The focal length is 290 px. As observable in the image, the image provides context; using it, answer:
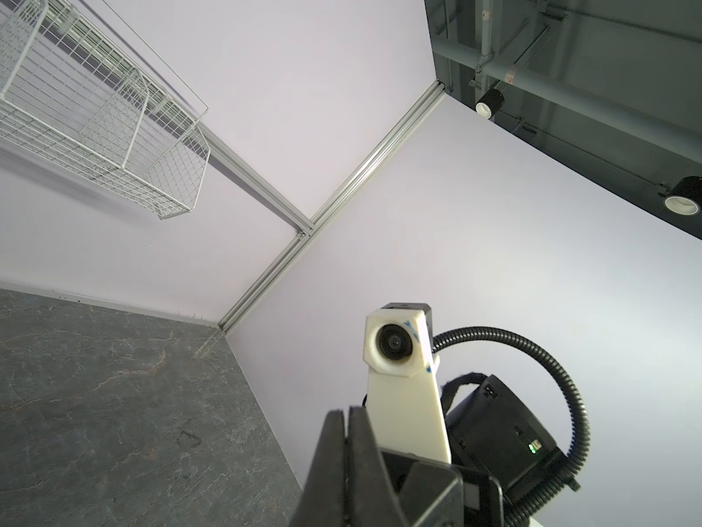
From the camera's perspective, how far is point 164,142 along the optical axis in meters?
0.506

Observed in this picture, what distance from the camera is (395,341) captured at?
6.45 inches

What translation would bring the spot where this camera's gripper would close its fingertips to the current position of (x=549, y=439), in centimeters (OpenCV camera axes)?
(13.6, 6.0, 10.8)

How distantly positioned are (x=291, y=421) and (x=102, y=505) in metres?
0.435

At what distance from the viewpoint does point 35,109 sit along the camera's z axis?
15.14 inches

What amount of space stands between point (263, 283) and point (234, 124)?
470 mm

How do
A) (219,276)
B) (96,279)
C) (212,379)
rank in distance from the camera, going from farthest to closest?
1. (219,276)
2. (212,379)
3. (96,279)

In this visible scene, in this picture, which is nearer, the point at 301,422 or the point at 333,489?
the point at 333,489

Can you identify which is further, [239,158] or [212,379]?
[212,379]

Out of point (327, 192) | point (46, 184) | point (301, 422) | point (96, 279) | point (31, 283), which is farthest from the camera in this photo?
point (327, 192)

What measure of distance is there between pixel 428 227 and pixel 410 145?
0.851ft

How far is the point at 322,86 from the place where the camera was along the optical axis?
64.1 cm

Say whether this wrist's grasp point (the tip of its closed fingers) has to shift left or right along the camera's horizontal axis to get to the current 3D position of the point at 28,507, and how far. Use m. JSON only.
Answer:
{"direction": "left", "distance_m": 0.347}

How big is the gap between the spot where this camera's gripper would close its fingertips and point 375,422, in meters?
0.073

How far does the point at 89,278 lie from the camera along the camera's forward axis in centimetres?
56.7

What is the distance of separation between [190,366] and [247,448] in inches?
8.25

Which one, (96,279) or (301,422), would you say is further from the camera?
(301,422)

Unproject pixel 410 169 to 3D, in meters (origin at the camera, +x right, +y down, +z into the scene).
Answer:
(0.172, -0.256, 0.867)

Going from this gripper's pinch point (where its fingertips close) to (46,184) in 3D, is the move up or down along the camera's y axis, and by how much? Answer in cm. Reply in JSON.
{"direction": "up", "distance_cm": 16.7}

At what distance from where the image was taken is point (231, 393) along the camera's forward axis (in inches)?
27.45

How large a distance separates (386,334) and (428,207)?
698mm

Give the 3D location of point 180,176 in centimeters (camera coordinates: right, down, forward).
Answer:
(-32.6, -15.5, 55.1)

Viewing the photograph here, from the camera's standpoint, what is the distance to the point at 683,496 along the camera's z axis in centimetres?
52.1

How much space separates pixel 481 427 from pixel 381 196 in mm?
721

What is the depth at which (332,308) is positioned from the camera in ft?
2.697

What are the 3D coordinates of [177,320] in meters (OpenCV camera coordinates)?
(-0.441, 0.136, 0.737)

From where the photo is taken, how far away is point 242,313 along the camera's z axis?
35.84 inches
